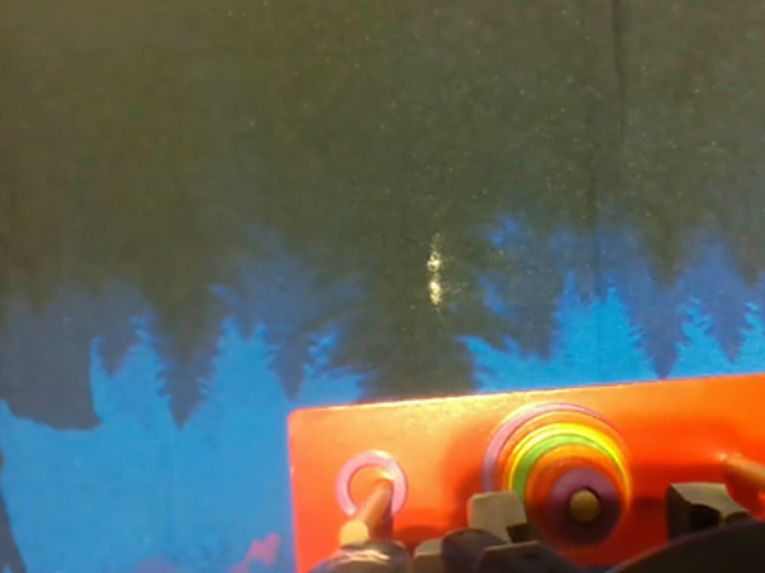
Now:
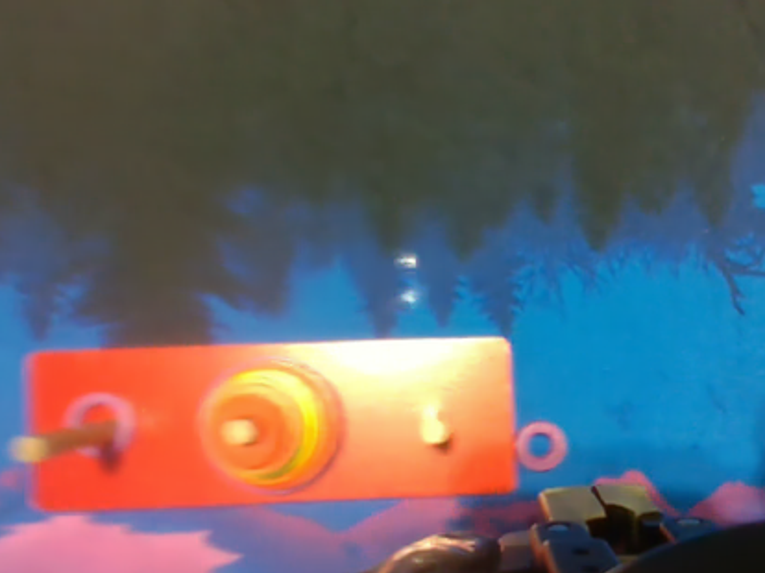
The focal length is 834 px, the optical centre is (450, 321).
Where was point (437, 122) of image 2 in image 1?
[712, 133]
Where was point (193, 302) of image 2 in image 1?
[453, 344]
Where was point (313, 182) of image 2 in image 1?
[578, 206]
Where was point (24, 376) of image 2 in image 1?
[279, 435]
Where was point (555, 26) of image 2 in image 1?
out of view
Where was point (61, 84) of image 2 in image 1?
[300, 114]
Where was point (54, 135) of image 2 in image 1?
[296, 171]
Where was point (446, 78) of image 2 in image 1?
[720, 83]
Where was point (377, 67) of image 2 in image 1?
[643, 76]
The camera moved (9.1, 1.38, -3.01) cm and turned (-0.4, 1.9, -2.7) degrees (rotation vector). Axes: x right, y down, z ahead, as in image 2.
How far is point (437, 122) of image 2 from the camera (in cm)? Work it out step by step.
Same point in image 1: (712, 133)
Lens distortion: small
With the camera's turn undone = (712, 133) rotated by (0.4, -1.9, 2.7) degrees = (691, 141)
Shift in x = 691 − 437 = 254 px
Pixels from centre = 691 − 450 = 241 px
Depth = (focal length × move right − pixels from centre × move ahead) ÷ shift = (834 × 9.1 − 241 × (-3.01)) ÷ 254 = (7589.4 − (-725.41)) ÷ 254 = 8314.81 ÷ 254 = 32.7 cm
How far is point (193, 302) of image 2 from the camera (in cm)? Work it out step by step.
Same point in image 1: (453, 344)
Lens distortion: small
With the camera's turn undone = (453, 344) rotated by (0.4, -1.9, 2.7) degrees = (424, 338)
Shift in x = 424 − 193 = 231 px
Pixels from centre = 424 − 450 = -26 px
Depth = (focal length × move right − pixels from centre × move ahead) ÷ shift = (834 × 9.1 − (-26) × (-3.01)) ÷ 231 = (7589.4 − 78.26) ÷ 231 = 7511.14 ÷ 231 = 32.5 cm
